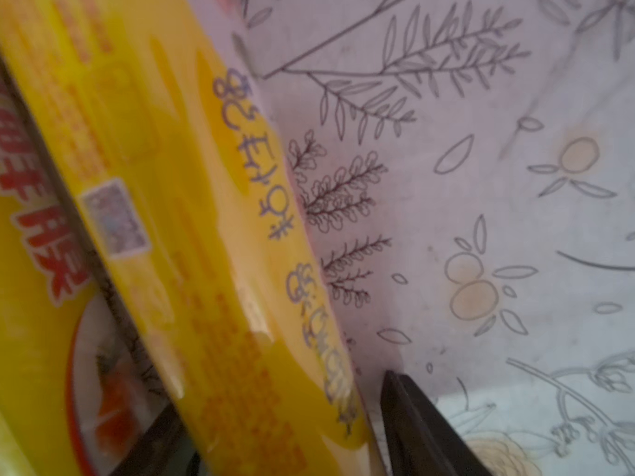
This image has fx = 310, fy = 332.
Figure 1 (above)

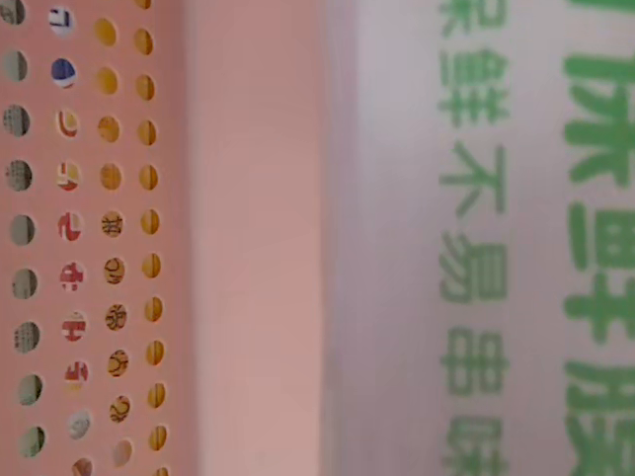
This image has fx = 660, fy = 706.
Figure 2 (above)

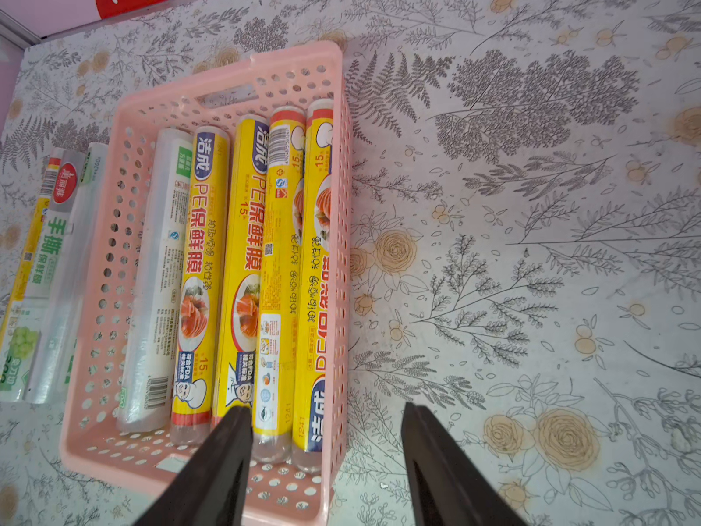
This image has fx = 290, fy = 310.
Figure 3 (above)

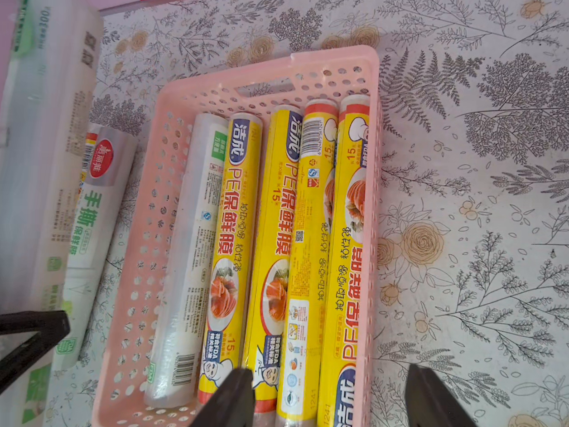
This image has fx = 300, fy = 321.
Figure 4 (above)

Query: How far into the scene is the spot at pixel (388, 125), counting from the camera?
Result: Roughly 32 cm
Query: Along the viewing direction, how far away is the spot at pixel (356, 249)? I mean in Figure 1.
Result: Roughly 9 cm
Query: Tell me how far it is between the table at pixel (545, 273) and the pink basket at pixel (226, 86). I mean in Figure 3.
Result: Roughly 32 cm
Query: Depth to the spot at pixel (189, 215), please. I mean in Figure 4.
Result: Roughly 37 cm
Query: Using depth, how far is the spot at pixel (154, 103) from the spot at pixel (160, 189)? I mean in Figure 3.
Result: Roughly 8 cm
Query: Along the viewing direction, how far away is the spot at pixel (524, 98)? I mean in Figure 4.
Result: Roughly 27 cm
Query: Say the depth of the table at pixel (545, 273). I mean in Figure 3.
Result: Roughly 26 cm
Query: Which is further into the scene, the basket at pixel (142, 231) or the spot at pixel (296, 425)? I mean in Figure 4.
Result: The basket at pixel (142, 231)
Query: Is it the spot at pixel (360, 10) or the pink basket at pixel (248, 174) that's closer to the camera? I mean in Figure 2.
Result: The spot at pixel (360, 10)
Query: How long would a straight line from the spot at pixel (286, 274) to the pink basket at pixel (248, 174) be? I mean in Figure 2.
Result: Roughly 4 cm
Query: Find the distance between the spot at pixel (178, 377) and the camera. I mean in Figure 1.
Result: Roughly 6 cm
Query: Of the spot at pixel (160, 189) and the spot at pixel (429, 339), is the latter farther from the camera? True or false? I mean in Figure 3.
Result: False
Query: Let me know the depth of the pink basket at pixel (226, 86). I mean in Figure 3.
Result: Roughly 27 cm
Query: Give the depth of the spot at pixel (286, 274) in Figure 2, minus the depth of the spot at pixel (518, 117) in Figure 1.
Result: 18 cm
